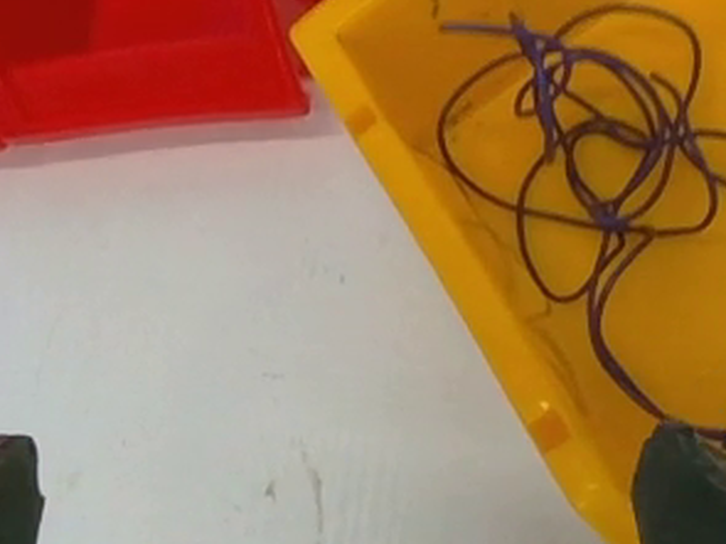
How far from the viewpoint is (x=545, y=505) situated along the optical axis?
295 mm

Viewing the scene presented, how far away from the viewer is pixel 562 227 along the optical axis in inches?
12.21

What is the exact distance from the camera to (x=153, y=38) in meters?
0.393

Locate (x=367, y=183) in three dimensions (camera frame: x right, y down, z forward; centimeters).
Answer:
(0.1, -2.8, 34.5)

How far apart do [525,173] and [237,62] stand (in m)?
0.093

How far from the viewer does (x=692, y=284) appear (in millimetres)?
289

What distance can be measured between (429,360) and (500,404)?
0.026m

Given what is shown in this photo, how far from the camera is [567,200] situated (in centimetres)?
31.2

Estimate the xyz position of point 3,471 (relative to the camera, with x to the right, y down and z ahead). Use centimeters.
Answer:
(-4.5, 2.5, 13.1)

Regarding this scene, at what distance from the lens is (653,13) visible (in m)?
0.300

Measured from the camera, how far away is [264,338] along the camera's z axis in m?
0.346

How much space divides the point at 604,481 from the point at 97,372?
21.0cm

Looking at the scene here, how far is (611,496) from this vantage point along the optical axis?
216 millimetres

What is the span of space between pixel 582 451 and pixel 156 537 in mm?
176

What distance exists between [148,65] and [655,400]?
0.184 metres

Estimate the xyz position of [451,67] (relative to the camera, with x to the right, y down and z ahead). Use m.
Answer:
(0.025, -0.057, 0.302)

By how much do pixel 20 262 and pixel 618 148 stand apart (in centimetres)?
22.3

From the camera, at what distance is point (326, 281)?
0.342 meters
